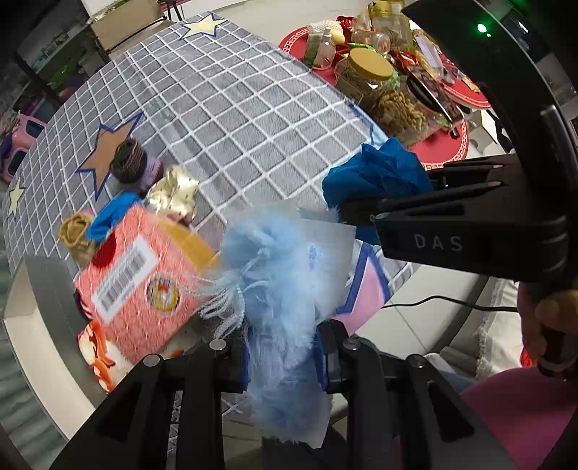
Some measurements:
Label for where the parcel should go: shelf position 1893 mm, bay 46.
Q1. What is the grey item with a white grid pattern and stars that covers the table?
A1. It is a tablecloth.

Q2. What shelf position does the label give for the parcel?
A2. 1893 mm

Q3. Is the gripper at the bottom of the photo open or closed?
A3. The gripper is partly open, with its jaws apart around something fluffy.

Q4. Can you tell me whether the spot at (173,143) or the spot at (435,110) is closer to the camera?
A4. spot at (173,143)

Q5. How do the fluffy light-blue cloth at (278,274) and the spot at (233,132) compare, which is closer to the camera?
A5. fluffy light-blue cloth at (278,274)

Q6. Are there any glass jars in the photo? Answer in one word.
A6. Yes

